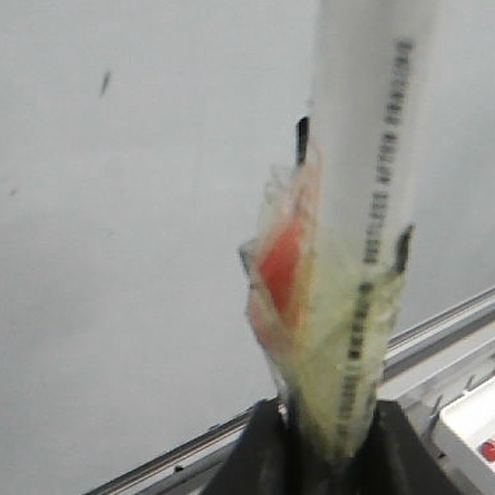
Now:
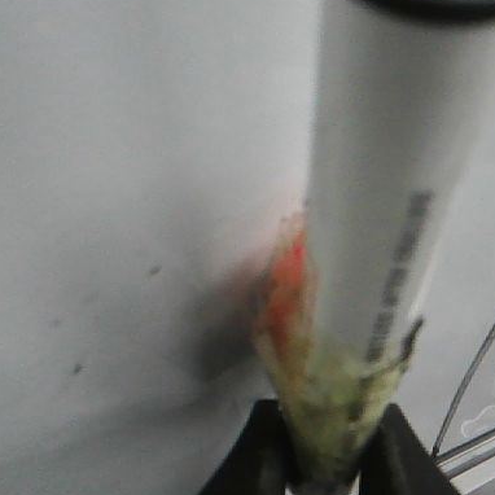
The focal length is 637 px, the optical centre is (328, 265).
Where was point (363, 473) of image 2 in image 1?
on the gripper
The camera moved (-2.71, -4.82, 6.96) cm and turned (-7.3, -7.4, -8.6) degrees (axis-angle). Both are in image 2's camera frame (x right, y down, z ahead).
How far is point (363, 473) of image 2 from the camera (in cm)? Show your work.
Same point in image 1: it moves with the camera, so can't triangulate
Depth by eye ≈ 10.2 cm
